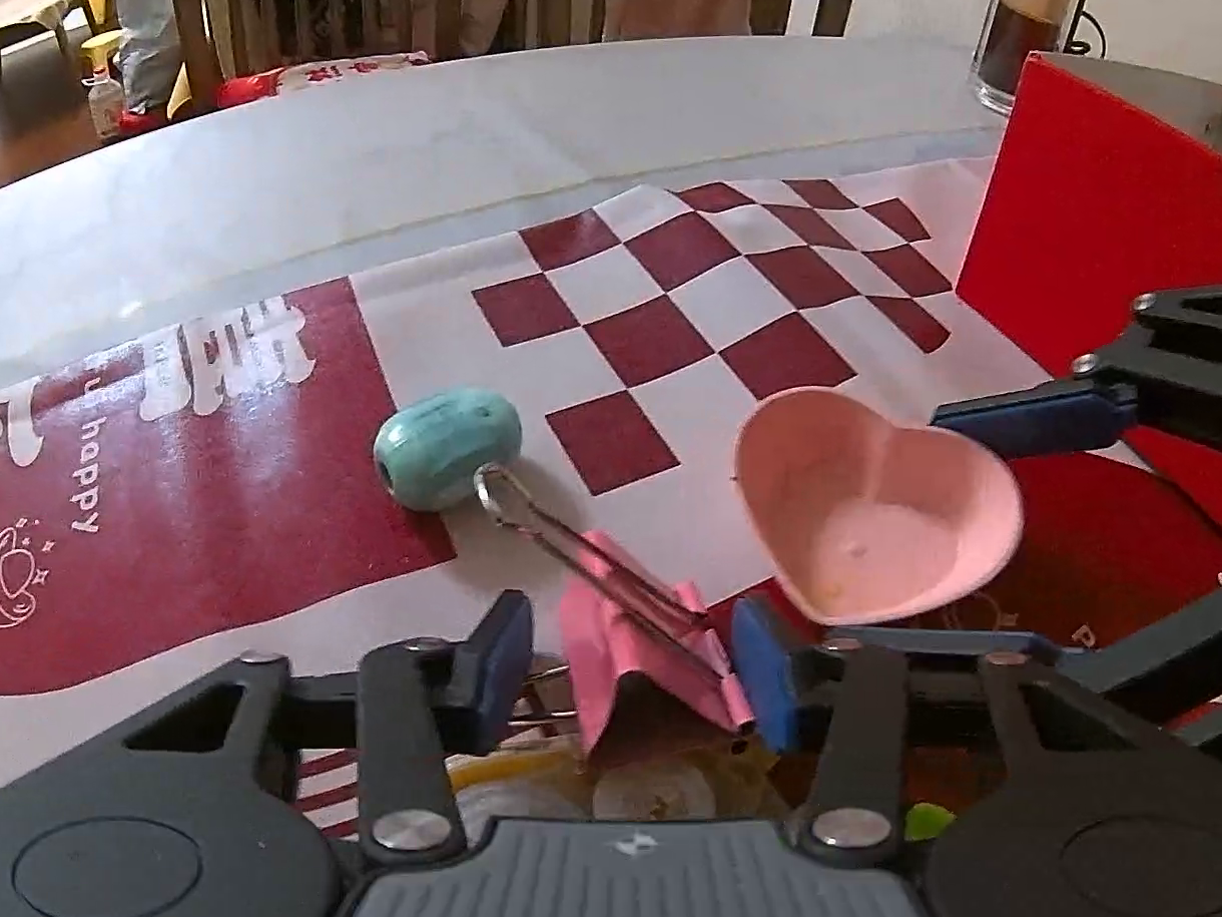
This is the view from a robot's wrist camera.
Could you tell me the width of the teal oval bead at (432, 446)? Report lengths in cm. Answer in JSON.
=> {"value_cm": 2.7}
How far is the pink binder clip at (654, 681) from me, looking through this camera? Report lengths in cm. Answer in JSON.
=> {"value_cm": 12.2}
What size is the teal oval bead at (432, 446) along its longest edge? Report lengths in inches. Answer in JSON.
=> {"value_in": 1.5}
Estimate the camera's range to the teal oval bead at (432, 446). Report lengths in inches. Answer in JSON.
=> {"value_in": 7.1}
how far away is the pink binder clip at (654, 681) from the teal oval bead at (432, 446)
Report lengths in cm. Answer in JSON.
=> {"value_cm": 8.7}
